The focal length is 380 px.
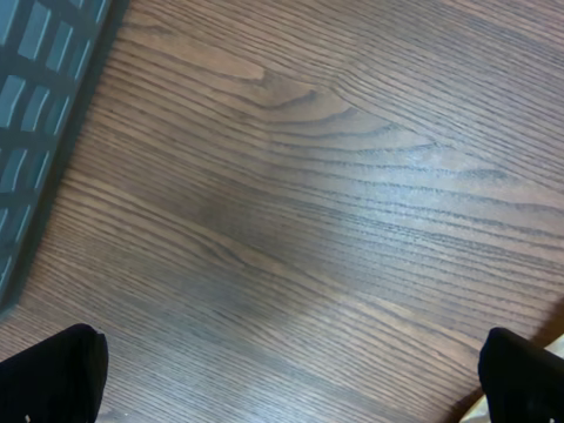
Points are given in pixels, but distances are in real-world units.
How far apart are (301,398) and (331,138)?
0.646 feet

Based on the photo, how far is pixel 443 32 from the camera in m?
0.266

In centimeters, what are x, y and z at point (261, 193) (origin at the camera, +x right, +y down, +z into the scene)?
(-1.5, -1.3, 27.9)

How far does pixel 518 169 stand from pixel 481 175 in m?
0.027

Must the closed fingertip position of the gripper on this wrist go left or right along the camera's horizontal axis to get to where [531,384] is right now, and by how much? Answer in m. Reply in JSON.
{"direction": "right", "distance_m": 0.048}

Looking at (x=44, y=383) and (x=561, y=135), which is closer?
(x=44, y=383)

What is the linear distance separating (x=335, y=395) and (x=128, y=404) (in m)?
0.161

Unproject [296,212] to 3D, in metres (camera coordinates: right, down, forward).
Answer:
(0.011, 0.000, 0.279)

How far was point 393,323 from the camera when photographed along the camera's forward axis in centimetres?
28.1

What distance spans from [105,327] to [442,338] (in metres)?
0.255

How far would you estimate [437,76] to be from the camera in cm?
26.8

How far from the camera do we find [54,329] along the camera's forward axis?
0.295 m

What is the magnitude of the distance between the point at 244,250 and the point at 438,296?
0.480ft

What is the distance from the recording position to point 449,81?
0.878ft

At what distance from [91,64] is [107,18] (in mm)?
34

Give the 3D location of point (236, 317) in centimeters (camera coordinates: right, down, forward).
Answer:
(-3.4, 8.0, 28.6)

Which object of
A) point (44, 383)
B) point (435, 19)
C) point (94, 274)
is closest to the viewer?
point (44, 383)

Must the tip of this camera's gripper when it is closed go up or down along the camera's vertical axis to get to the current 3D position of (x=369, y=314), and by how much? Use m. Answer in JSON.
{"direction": "down", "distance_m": 0.042}

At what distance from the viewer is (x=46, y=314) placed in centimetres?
29.5

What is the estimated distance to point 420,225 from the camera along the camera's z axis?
0.902 ft

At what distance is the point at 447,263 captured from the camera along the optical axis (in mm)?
276

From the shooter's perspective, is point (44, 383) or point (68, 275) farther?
point (68, 275)

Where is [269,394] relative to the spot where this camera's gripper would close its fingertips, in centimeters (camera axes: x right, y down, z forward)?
(-0.9, 10.5, 19.4)

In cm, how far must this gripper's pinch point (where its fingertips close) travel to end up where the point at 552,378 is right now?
5.7

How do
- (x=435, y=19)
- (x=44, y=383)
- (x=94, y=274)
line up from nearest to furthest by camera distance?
1. (x=44, y=383)
2. (x=435, y=19)
3. (x=94, y=274)

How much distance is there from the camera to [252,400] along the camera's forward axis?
290 mm
